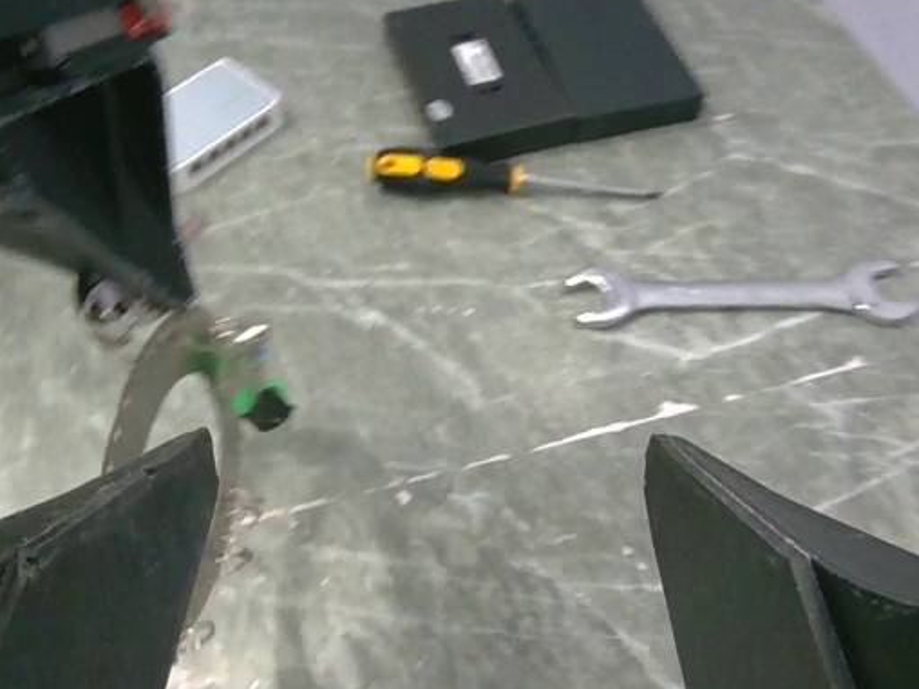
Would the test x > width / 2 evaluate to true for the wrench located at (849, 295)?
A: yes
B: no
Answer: A
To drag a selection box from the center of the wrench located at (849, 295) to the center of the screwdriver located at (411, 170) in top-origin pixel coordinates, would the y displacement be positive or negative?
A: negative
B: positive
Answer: A
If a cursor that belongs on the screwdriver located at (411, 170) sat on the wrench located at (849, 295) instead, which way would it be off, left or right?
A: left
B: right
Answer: B
